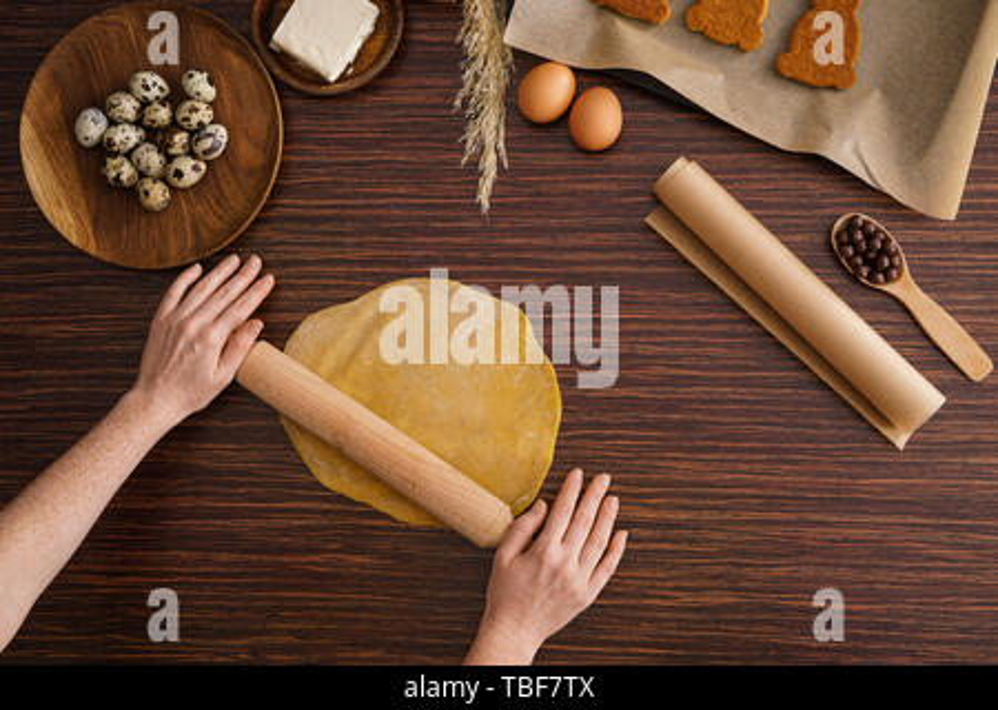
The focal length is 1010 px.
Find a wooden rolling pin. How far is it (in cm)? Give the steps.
Position in the image: (375, 444)
Edges: (247, 358), (504, 533)
Span in the image = sqrt((504 - 247)^2 + (533 - 358)^2) = 311 px
Real span: about 27.3 cm
Depth = focal length * real span / span in the image = 1010 * 27.3 / 311 = 88.7 cm
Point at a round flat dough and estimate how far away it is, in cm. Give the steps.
Position in the image: (433, 396)
Edges: (287, 345), (555, 438)
Span in the image = sqrt((555 - 287)^2 + (438 - 345)^2) = 284 px
Real span: about 26.1 cm
Depth = focal length * real span / span in the image = 1010 * 26.1 / 284 = 92.8 cm
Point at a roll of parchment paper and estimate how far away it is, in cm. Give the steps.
Position in the image: (790, 300)
Edges: (659, 178), (921, 424)
Span in the image = sqrt((921 - 659)^2 + (424 - 178)^2) = 359 px
Real span: about 31.5 cm
Depth = focal length * real span / span in the image = 1010 * 31.5 / 359 = 88.6 cm
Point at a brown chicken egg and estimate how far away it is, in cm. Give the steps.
Position in the image: (595, 120)
Edges: (588, 149), (604, 87)
Span in the image = sqrt((604 - 588)^2 + (149 - 87)^2) = 64 px
Real span: about 5.8 cm
Depth = focal length * real span / span in the image = 1010 * 5.8 / 64 = 91.5 cm
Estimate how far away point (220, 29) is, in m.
0.936
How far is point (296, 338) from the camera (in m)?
0.945
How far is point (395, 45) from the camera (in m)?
0.933
